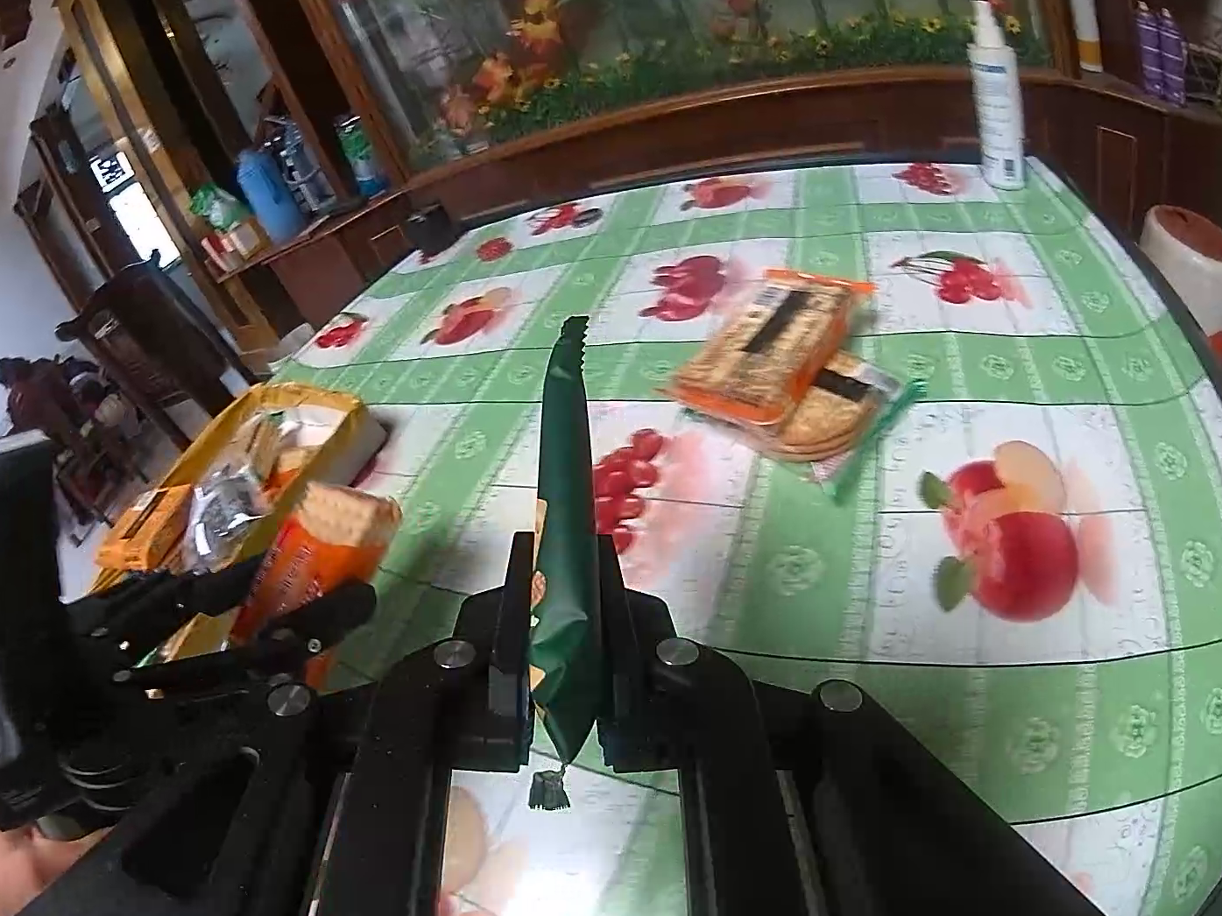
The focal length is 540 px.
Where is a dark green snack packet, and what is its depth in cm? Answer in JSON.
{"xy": [565, 645], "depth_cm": 7.7}
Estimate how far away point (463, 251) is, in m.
0.65
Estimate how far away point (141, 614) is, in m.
0.16
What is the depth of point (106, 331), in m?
0.83
